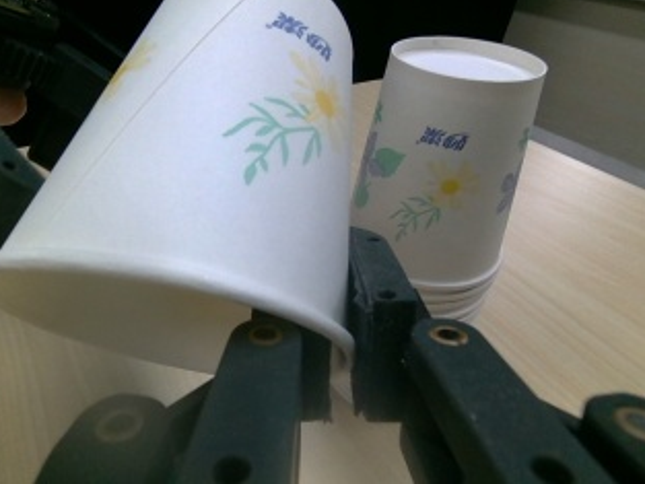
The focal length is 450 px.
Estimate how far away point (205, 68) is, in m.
0.080
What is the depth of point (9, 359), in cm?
25.6
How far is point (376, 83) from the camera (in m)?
0.660
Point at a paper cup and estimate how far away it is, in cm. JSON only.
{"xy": [462, 85], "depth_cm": 13.9}
